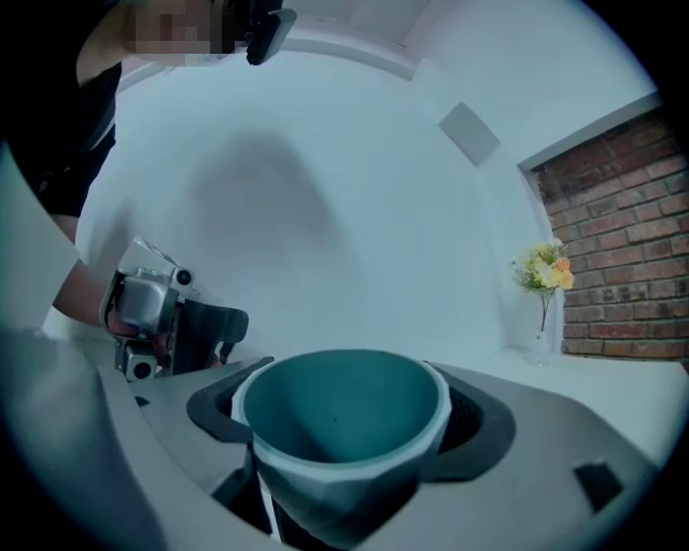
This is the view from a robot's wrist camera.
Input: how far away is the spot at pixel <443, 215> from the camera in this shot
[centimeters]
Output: 36.3 cm
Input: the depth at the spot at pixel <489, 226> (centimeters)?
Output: 43.0 cm
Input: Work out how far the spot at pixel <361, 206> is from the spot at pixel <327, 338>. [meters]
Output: 0.250 m
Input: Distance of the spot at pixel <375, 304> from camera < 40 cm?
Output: yep
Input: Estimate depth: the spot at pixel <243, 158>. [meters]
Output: 0.250 m
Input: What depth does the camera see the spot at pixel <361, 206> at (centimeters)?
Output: 30.1 cm
